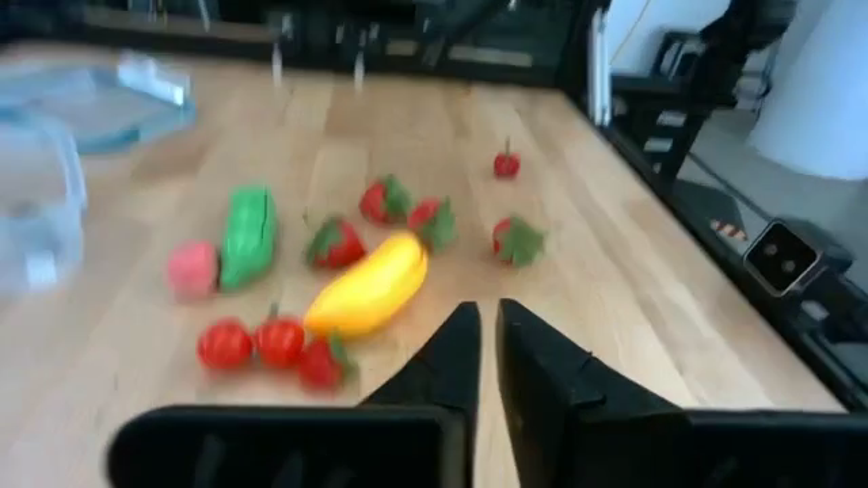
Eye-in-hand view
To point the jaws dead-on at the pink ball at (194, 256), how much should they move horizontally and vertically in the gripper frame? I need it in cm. Aligning the claw with the pink ball at (194, 256) in gripper coordinates takes 14.9 cm to the left and 3.4 cm down.
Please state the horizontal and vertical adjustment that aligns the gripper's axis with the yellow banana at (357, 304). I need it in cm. To line the gripper up with the yellow banana at (357, 304) in its own frame, it should move 5.4 cm to the left and 5.3 cm down.
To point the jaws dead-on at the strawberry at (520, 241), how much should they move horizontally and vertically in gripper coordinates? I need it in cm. To line the gripper up with the strawberry at (520, 241) in its own frame, it should move 4.6 cm to the right and 4.4 cm down.
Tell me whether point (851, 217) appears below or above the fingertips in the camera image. In the camera image, point (851, 217) is above the fingertips.
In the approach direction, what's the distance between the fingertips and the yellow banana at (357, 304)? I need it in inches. About 4.5 in, forward only.
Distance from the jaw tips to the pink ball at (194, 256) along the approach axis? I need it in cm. Close to 13.5 cm.
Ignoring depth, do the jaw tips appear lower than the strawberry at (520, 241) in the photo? Yes.
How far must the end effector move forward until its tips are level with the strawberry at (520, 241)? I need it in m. Close to 0.190 m.
